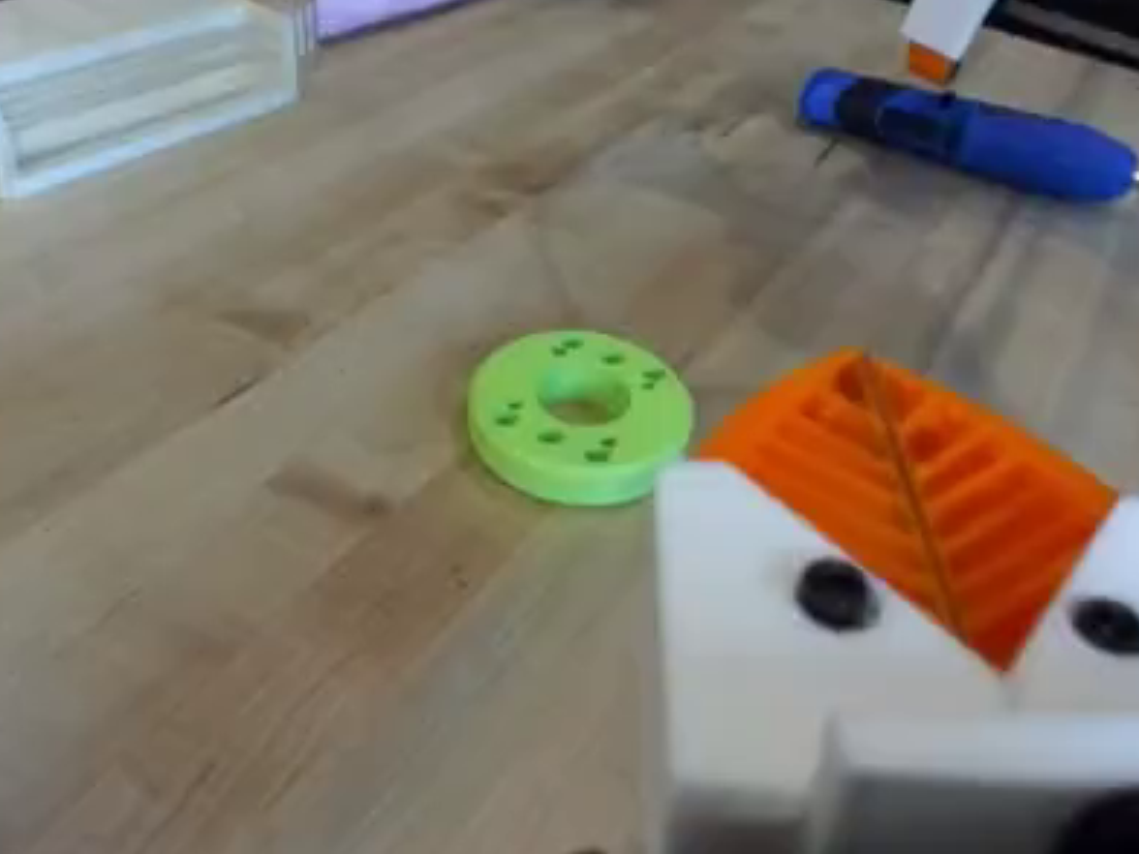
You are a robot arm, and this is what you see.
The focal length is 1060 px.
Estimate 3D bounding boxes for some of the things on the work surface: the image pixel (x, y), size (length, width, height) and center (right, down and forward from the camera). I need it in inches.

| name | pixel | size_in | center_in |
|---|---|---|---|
| green plastic ring | [559, 416] | [3.4, 3.1, 0.9] | [0.2, -0.1, 16.7] |

